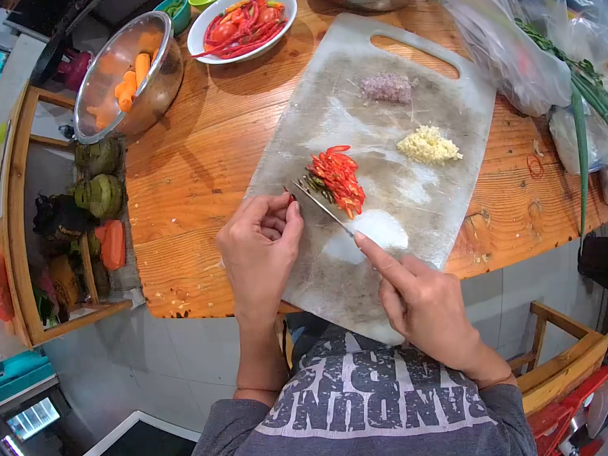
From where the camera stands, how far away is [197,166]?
0.303m

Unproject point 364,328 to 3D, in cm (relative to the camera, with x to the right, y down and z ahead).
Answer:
(7.0, 11.8, 26.7)

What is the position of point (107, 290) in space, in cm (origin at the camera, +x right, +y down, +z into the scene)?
(-123.1, 39.6, 116.2)

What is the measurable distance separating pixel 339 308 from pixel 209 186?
0.719ft

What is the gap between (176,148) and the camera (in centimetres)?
30.6

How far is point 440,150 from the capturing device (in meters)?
0.232

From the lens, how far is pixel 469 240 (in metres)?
0.254

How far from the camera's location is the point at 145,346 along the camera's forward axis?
3.757 feet

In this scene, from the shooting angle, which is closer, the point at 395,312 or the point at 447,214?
the point at 395,312

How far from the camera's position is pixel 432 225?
9.95 inches

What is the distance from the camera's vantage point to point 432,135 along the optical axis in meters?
0.230

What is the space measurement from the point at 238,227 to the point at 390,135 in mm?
192

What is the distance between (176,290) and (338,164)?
278 mm

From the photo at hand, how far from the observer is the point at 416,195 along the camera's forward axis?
254 mm

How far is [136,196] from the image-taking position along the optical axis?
1.057 ft

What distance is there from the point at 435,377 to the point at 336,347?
167 millimetres

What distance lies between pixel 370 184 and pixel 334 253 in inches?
3.38

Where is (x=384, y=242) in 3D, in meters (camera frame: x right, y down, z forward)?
(0.087, 0.015, 0.260)

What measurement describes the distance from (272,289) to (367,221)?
0.124 m
